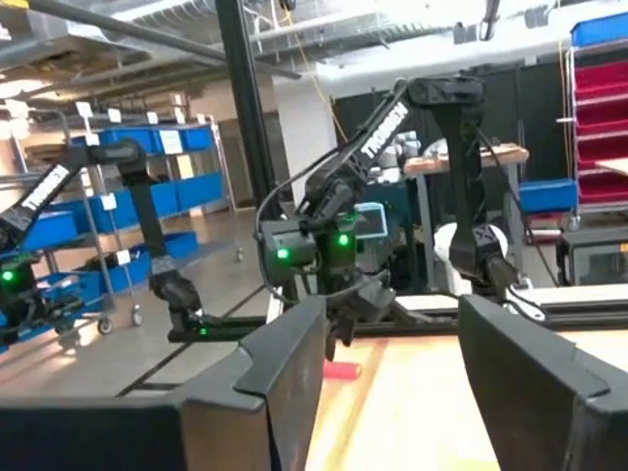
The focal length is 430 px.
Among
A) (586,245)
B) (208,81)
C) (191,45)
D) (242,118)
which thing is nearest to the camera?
(242,118)

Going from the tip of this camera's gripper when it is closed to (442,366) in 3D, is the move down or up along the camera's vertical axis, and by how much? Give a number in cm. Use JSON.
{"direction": "down", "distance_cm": 17.5}

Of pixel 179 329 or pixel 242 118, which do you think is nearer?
pixel 242 118

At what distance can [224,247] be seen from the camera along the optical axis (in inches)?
187.57

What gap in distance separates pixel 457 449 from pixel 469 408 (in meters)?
0.073

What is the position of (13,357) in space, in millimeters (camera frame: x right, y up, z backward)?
(-2222, -913, -3347)

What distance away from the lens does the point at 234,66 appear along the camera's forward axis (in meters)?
0.702

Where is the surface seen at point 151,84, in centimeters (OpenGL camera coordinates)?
(-192.2, 180.2, -522.7)

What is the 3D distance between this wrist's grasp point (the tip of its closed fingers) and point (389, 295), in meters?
0.479

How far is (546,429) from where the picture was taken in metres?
0.063

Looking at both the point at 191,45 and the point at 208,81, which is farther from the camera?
the point at 208,81

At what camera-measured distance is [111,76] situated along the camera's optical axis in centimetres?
520.7

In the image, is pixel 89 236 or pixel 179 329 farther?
pixel 89 236

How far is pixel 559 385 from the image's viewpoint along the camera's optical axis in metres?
0.060

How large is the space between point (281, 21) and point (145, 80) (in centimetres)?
188.3

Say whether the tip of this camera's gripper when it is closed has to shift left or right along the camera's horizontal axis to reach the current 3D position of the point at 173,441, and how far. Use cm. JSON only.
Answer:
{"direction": "left", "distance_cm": 3.3}

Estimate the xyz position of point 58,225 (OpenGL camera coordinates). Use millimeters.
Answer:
(-1808, 69, -3176)

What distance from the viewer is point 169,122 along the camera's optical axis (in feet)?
12.870

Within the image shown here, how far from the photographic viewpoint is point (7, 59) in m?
4.287

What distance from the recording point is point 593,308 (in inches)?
25.47

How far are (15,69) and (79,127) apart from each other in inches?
85.91

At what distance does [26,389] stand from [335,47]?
4.526 meters

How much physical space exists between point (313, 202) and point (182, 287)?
43.4cm

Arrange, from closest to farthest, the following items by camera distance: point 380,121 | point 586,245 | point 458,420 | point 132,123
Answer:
point 458,420 < point 380,121 < point 586,245 < point 132,123

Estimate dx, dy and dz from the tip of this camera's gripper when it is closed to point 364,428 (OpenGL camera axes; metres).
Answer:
(0.041, -0.218, -0.404)

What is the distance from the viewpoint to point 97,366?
2.906m

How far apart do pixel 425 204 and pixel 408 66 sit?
288.0 cm
